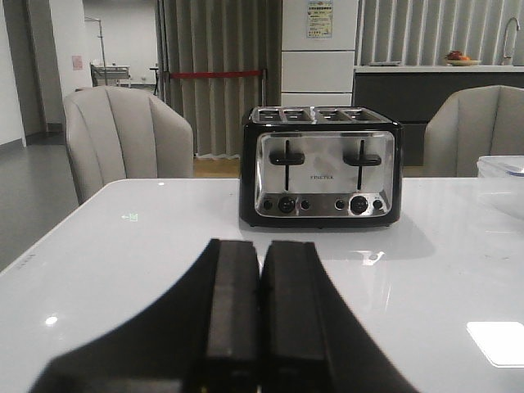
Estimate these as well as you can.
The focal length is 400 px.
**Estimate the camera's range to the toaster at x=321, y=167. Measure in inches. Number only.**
24.7

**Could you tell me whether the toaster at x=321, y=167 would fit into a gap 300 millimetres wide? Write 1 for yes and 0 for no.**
1

